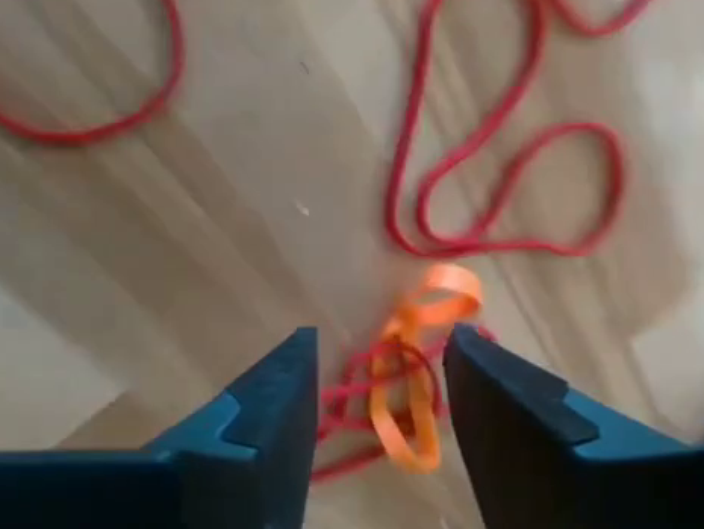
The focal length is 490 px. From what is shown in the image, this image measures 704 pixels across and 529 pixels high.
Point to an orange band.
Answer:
(417, 373)

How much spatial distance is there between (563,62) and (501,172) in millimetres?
33

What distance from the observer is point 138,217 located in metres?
0.109

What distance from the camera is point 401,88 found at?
0.394ft

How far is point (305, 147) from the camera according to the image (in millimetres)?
116

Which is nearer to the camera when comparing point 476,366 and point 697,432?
point 476,366

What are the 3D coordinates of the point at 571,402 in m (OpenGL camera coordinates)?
(0.031, -0.020, -0.071)

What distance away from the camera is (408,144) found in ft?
0.411

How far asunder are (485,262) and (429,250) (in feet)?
0.066

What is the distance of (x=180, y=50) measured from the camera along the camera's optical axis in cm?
10.0

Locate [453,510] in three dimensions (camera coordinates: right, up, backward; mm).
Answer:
(38, -91, -184)

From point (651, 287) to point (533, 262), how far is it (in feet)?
0.188

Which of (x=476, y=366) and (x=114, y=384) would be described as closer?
(x=476, y=366)

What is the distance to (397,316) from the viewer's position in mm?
143

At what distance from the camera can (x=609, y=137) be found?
0.148 m

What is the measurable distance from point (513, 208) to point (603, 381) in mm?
89

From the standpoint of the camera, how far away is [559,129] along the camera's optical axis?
140 mm

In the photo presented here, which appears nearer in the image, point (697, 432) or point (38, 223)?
point (38, 223)
